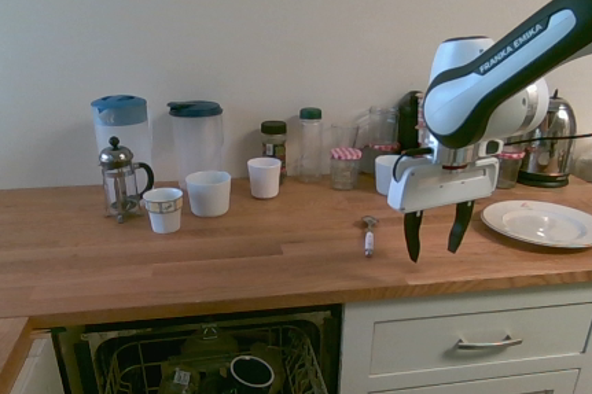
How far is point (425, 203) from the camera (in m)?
0.86
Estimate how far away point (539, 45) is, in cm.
59.4
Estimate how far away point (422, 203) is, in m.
0.86
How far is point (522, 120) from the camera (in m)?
0.72
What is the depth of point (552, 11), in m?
0.58
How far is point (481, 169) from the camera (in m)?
0.89
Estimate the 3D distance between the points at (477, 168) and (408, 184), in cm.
13.4
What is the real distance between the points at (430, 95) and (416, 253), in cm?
28.8
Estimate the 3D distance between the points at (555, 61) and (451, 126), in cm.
13.8
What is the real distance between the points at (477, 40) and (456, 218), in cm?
29.4
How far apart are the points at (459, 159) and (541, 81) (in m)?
0.15
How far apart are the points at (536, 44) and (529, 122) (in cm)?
15.5
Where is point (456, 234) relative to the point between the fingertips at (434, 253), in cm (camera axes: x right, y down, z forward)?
3.7, -3.3, -0.1
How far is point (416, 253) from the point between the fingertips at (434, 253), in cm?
5.1
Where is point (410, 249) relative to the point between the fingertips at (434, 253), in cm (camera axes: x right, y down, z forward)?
-4.8, -0.7, -2.4
